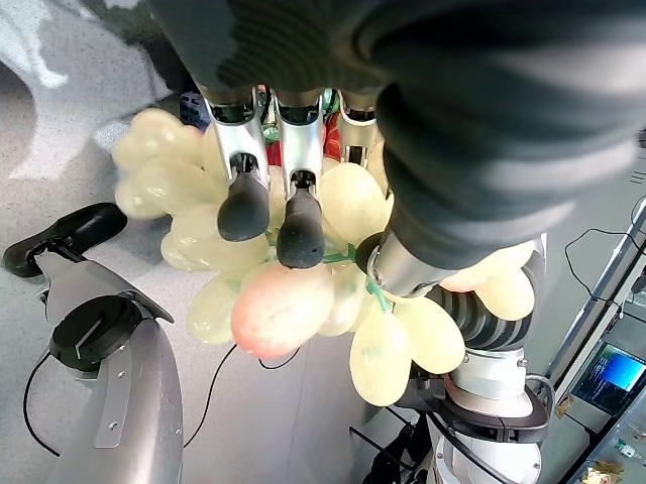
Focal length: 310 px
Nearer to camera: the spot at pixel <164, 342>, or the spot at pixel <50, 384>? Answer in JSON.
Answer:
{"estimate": "spot at pixel <164, 342>"}
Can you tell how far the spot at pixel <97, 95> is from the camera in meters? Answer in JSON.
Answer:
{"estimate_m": 0.546}
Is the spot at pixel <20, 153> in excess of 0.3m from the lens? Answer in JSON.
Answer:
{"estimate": true}
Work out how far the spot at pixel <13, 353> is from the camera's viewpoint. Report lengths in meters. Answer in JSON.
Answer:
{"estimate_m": 0.626}
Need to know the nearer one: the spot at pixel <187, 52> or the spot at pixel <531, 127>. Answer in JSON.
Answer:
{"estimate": "spot at pixel <531, 127>"}
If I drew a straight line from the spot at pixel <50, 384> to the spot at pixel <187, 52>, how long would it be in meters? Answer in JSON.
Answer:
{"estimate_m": 0.906}
